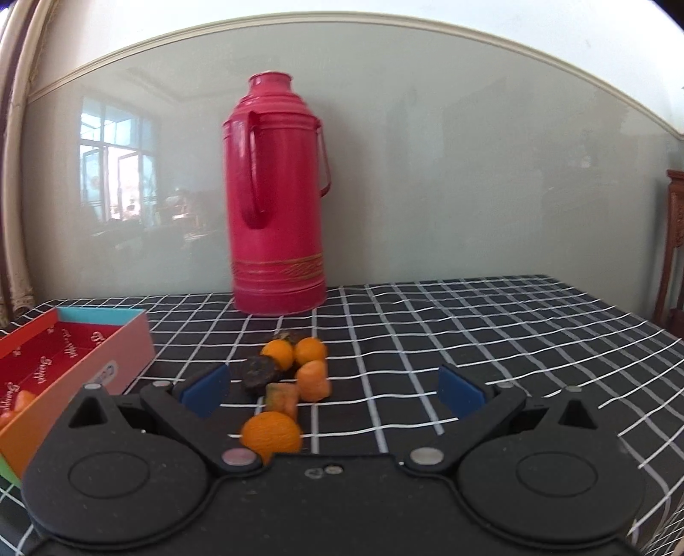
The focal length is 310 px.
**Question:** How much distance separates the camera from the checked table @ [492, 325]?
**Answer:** Looks like 37.1 centimeters.

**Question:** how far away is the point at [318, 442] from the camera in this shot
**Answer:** Close to 20.1 centimeters.

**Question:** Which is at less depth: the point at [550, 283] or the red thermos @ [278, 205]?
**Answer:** That would be the red thermos @ [278, 205].

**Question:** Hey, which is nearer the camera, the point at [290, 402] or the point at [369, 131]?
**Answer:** The point at [290, 402], it seems.

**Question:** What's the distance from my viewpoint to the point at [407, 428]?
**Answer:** Somewhere near 21.2 centimeters.

